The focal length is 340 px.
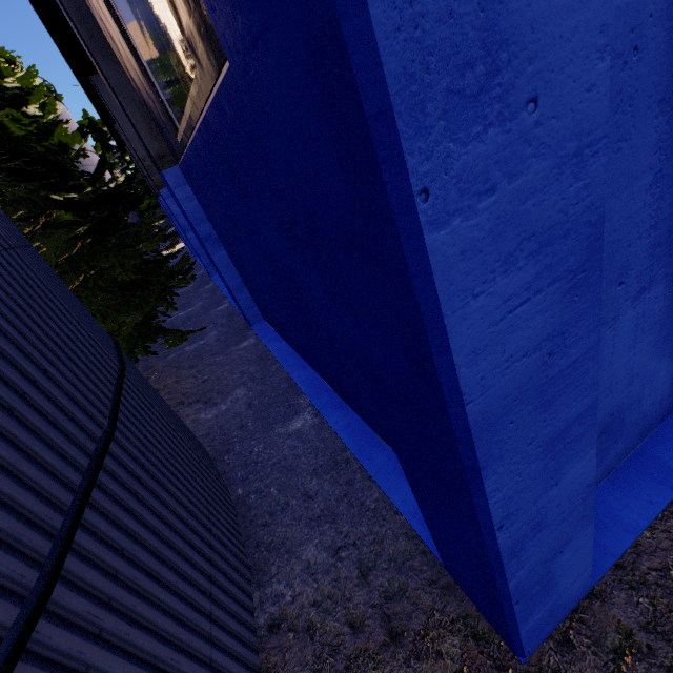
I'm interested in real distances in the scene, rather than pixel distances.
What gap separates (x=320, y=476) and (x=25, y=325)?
164 inches

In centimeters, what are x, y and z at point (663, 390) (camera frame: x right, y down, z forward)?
(367, 61, 379)

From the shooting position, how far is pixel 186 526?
3639 millimetres

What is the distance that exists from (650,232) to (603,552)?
304cm

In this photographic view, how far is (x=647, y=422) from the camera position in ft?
12.7

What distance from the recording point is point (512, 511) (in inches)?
75.1

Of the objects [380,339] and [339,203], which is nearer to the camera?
[339,203]

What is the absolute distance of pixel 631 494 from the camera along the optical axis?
3633 millimetres

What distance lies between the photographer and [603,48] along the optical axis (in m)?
1.12

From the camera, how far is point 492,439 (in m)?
1.57

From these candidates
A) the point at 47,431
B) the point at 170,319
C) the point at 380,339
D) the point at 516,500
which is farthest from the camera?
the point at 170,319

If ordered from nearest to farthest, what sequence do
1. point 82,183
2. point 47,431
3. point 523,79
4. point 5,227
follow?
point 523,79 → point 47,431 → point 5,227 → point 82,183

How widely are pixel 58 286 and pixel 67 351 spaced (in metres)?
1.62

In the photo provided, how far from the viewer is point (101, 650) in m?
2.12

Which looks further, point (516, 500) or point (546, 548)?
point (546, 548)

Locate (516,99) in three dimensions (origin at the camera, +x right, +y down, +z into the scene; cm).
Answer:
(55, -72, 103)

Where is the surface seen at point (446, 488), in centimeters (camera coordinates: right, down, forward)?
(68, 93, 207)

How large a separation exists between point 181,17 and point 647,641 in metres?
6.73

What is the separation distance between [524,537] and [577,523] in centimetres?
69

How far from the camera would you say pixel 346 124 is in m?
0.98

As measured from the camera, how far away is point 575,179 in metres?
1.26

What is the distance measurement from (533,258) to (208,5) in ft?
5.28

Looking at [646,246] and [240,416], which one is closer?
[646,246]
